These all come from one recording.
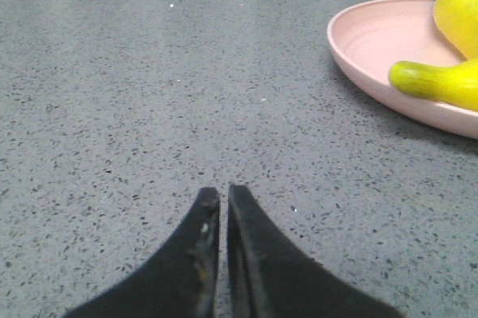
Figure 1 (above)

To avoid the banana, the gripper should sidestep left.
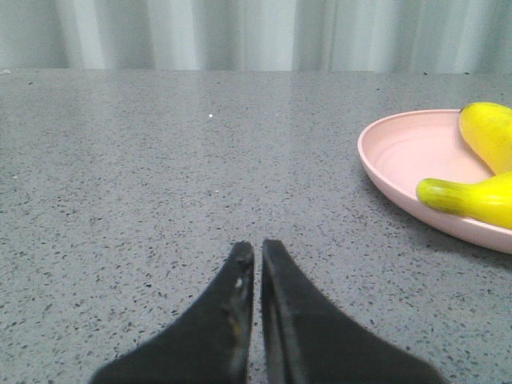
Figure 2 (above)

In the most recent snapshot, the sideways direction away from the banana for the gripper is left.
